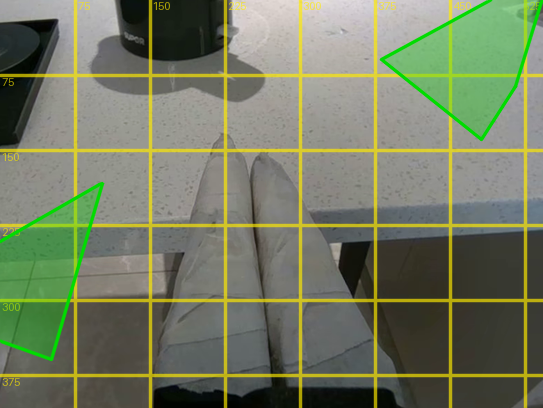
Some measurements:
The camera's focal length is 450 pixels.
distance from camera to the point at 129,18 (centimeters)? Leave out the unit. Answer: 43.6
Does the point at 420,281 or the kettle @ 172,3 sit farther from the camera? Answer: point at 420,281
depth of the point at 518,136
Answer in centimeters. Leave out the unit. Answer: 39.4
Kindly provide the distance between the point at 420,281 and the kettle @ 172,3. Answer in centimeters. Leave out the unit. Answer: 74.2
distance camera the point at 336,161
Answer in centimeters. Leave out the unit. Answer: 35.8
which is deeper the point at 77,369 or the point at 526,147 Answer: point at 77,369
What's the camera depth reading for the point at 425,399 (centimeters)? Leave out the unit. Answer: 94.9
